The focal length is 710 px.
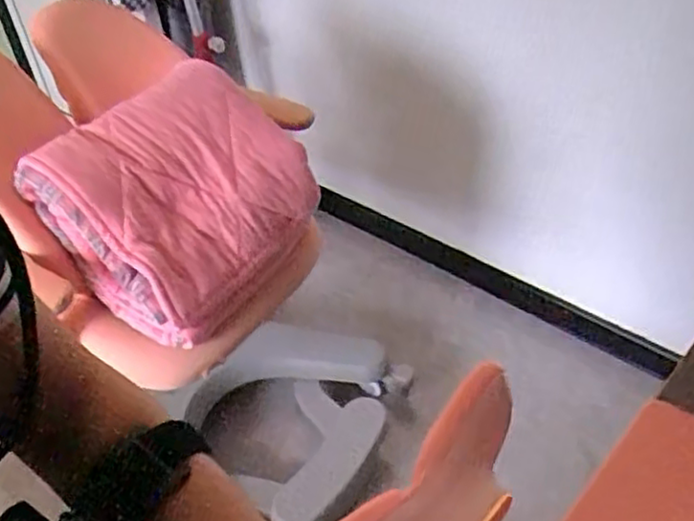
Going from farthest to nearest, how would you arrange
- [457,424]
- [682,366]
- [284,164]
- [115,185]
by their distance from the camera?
1. [284,164]
2. [115,185]
3. [682,366]
4. [457,424]

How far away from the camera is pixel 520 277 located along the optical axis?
5.315ft

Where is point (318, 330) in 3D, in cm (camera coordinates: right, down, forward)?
(-6.3, 15.2, 153.2)

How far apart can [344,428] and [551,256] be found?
1.902 feet

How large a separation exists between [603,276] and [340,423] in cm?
61.6

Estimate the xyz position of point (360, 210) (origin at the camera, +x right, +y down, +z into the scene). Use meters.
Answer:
(0.035, -0.133, 1.875)

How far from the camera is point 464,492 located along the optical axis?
42.1cm

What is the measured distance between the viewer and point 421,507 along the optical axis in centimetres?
41.7

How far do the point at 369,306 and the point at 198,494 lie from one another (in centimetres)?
156.9

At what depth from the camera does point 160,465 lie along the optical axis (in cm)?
30.5

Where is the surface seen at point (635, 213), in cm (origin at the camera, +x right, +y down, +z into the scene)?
(53.4, -8.8, 134.0)

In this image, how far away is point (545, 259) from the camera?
155.5cm

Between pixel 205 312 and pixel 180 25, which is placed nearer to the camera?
pixel 205 312

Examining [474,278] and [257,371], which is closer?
[257,371]

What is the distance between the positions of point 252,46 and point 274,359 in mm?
756

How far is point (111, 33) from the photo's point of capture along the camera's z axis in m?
1.022

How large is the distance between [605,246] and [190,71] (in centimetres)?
89.3

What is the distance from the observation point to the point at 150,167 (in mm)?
940

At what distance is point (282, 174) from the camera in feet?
3.309

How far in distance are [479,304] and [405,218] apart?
0.938 feet

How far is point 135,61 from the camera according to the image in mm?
1013

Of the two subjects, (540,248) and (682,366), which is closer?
(682,366)

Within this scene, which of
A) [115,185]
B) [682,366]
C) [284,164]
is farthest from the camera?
[284,164]
